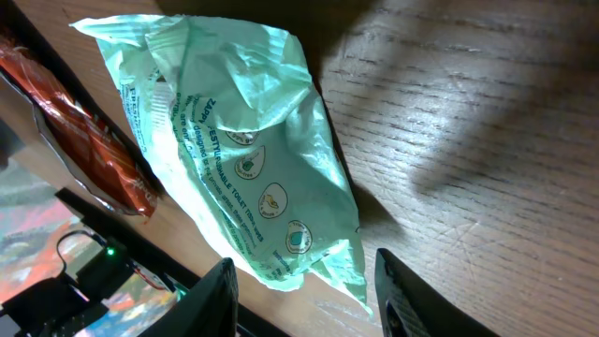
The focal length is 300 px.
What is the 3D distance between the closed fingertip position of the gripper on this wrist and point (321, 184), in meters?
0.032

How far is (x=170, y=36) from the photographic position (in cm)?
7.8

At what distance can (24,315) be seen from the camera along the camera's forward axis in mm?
392

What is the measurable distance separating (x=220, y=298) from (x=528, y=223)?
8.3cm

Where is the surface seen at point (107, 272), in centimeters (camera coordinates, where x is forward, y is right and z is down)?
(45.3, -28.5, 15.9)

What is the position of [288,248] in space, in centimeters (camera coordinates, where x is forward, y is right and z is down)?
(10.0, -0.3, 2.7)

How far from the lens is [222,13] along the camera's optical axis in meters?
0.089

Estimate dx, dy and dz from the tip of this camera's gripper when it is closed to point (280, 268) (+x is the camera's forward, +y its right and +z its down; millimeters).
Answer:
(5, -5, -2)

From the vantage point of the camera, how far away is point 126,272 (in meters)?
0.464

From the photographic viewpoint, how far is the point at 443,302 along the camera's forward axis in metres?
0.059

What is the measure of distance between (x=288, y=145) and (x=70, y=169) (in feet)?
0.594

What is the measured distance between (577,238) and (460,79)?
0.168ft

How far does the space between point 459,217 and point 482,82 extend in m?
0.045

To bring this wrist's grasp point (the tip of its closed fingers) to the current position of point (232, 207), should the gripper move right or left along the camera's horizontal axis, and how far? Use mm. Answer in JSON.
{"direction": "left", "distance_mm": 18}

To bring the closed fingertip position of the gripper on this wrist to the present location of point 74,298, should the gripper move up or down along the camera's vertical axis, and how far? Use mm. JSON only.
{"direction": "down", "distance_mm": 153}

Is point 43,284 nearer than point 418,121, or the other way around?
point 418,121

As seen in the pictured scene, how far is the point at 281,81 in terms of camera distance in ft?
0.269

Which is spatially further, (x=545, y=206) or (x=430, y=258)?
(x=430, y=258)

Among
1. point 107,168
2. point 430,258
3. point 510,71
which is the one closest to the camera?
point 510,71

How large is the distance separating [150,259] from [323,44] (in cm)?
46.0

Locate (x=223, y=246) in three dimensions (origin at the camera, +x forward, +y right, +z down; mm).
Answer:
(100, -24, 26)

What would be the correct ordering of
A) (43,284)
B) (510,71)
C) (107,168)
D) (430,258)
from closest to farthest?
(510,71)
(430,258)
(107,168)
(43,284)

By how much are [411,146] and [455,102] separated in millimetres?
18

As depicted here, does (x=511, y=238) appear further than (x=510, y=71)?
Yes

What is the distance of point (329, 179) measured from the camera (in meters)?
0.106

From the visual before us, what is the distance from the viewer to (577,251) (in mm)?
77

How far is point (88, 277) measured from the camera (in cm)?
44.6
